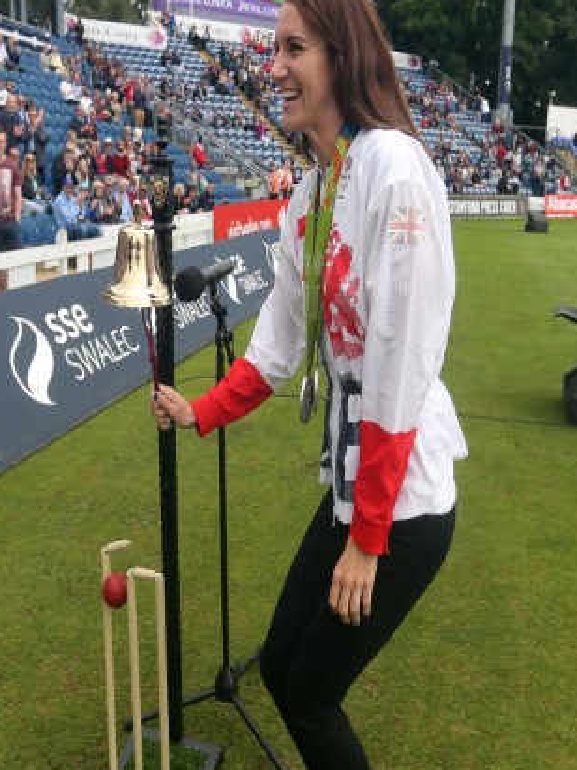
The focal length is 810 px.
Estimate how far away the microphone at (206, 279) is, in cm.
224.8
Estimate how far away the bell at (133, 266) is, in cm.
225.8
